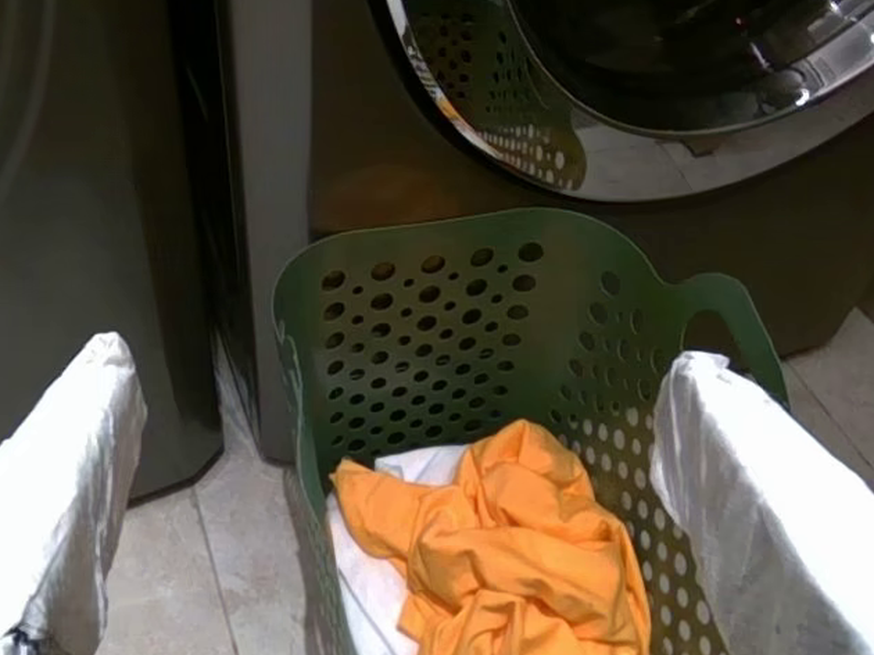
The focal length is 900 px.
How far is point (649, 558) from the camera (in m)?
0.671
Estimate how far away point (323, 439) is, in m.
0.794
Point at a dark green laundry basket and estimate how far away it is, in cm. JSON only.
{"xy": [464, 324], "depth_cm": 73.7}
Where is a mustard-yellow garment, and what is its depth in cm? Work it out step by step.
Location: (525, 615)
Opposite edges: (404, 605), (628, 535)
Apparent size = √((628 - 404)² + (605 - 535)²) = 235 px
Physical size ≈ 17.5 cm
Depth = focal length · physical size / apparent size = 900 · 17.5 / 235 = 67.0 cm
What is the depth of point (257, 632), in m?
0.787
